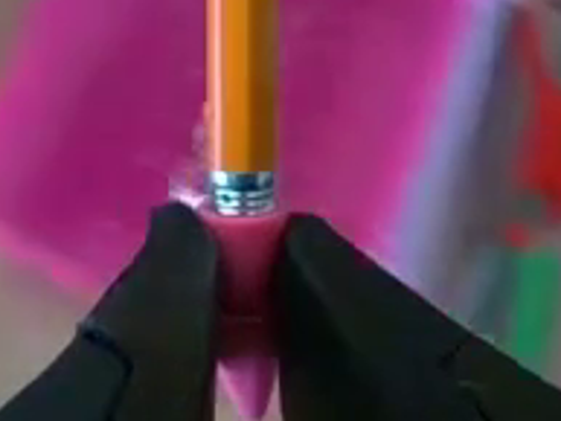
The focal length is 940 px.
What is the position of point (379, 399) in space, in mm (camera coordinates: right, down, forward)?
(7, 13, 69)

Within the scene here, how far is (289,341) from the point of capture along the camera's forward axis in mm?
91

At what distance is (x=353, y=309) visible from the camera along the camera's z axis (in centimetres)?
8.2

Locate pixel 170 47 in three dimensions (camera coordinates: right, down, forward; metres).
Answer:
(-0.042, -0.061, 0.348)

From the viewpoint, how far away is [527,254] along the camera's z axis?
36.0cm

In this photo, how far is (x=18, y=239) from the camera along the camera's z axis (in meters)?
0.317

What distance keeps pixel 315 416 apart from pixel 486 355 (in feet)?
0.055

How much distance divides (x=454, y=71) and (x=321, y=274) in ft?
0.965

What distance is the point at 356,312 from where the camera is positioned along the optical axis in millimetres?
81

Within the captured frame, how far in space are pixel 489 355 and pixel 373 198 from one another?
0.283 m

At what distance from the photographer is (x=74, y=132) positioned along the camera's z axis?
33.0cm

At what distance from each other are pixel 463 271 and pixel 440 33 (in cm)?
9.7

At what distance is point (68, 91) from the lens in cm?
33.3

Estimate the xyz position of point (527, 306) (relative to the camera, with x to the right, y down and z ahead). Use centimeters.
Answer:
(8.7, 3.3, 35.5)

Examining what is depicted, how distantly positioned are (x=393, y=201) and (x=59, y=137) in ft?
0.412

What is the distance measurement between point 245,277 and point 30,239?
0.233 m

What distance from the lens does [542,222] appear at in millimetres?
366

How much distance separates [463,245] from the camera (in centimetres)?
36.0
